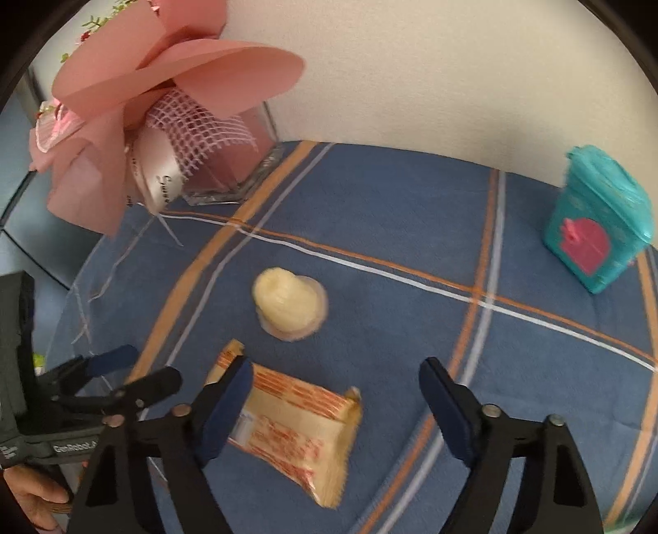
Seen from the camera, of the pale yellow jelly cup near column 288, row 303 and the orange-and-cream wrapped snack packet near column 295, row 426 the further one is the pale yellow jelly cup.
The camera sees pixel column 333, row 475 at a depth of 10 cm.
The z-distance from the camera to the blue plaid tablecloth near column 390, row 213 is 19 cm.
